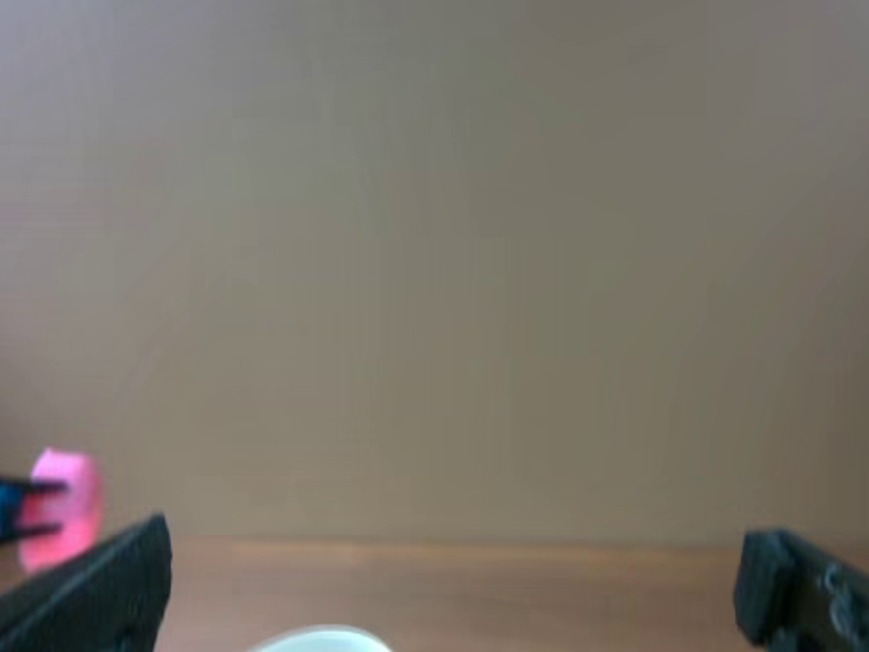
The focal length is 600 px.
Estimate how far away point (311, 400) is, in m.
0.718
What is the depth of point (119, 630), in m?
0.081
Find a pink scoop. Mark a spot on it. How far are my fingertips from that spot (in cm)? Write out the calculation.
Where the fingertips would meet: pixel (462, 554), depth ≈ 9.5 cm
Pink scoop: pixel (71, 508), depth ≈ 37.9 cm
Forward = object depth − fingertip depth = 37.9 − 9.5 = 28.4 cm
Right of the fingertips ≈ -24.9 cm
Down from the fingertips ≈ 7.6 cm
Total distance = √(forward² + right² + down²) = √(28.4² + (-24.9)² + 7.6²) = 38.5 cm
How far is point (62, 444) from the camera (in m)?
0.850
